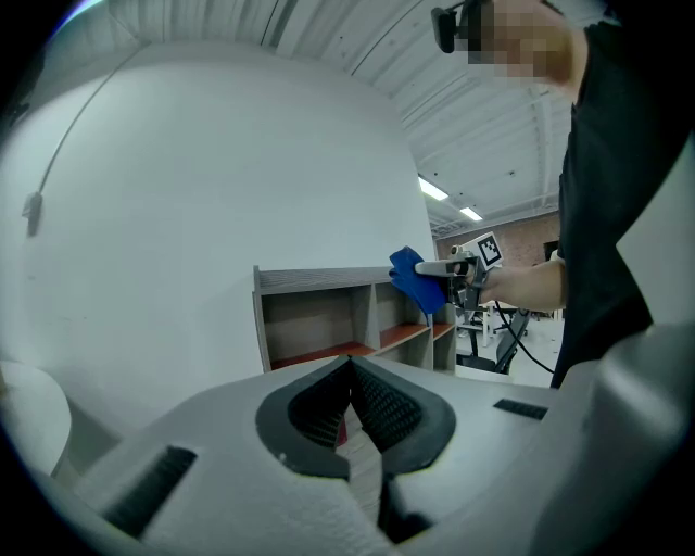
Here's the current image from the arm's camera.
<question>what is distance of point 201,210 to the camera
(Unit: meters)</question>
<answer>0.356</answer>
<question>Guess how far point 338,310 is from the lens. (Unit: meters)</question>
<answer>0.552</answer>
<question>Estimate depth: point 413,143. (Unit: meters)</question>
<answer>1.673</answer>
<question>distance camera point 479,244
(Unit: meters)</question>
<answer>0.266</answer>
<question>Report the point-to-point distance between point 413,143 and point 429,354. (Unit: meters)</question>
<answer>2.326</answer>
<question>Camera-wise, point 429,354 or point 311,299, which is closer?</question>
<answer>point 311,299</answer>
